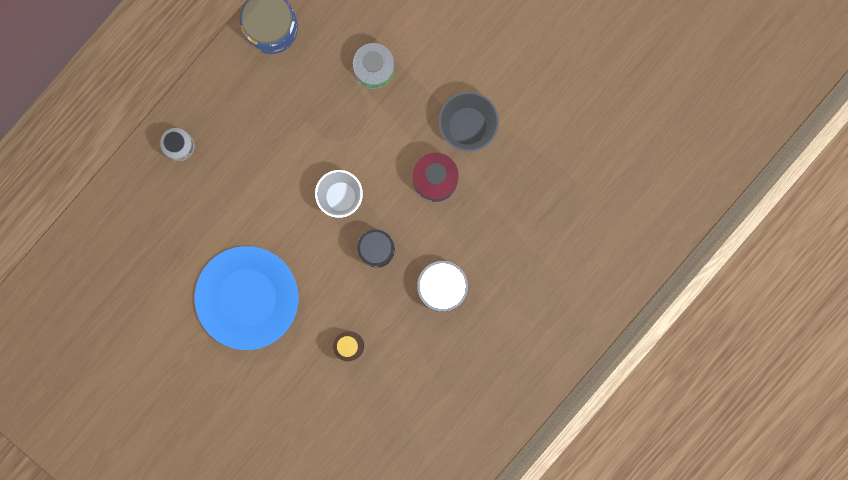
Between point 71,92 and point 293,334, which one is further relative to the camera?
point 71,92

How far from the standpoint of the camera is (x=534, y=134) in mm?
4383

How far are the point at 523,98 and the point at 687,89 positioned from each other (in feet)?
0.805

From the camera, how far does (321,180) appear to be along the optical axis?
428.0 centimetres

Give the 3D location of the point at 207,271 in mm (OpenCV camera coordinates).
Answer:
(-322, 47, 4363)

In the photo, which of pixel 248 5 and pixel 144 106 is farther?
pixel 144 106

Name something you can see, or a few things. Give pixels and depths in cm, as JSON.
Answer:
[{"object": "jar", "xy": [269, 25], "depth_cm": 424.5}, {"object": "can", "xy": [376, 248], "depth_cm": 424.4}]

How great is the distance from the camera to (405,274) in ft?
14.361

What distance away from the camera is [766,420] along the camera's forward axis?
5.118 m

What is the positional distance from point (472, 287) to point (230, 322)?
1.195 ft

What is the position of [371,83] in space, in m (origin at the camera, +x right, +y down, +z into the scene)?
(-0.077, -0.229, 4.298)

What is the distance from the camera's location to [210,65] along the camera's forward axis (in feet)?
14.391

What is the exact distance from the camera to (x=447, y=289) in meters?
4.267

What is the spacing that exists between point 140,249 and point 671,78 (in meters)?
0.833

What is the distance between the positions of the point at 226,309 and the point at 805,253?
1.224 metres

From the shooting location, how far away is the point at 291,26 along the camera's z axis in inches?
167.80

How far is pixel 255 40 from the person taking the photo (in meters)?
4.246

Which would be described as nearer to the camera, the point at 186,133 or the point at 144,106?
the point at 186,133
